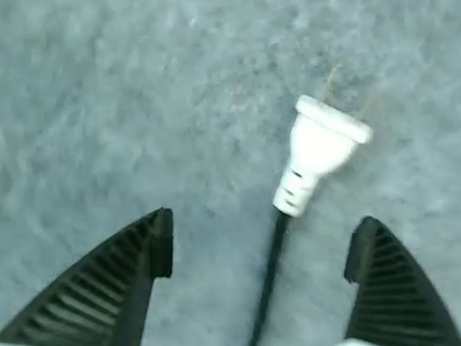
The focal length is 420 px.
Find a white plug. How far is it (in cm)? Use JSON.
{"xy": [327, 135], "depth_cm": 13.6}
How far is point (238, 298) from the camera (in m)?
0.17
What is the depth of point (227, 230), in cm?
16.3
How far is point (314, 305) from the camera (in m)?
0.16
